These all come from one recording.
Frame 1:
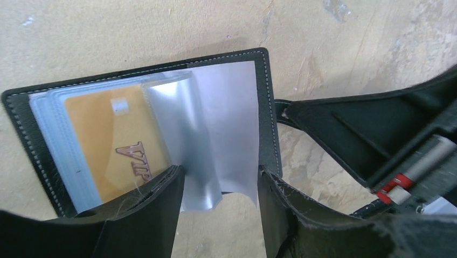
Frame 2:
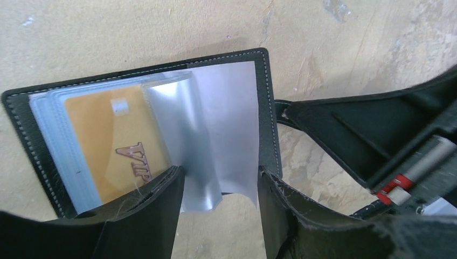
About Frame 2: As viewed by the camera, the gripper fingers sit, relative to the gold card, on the right.
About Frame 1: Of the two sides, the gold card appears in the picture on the left.
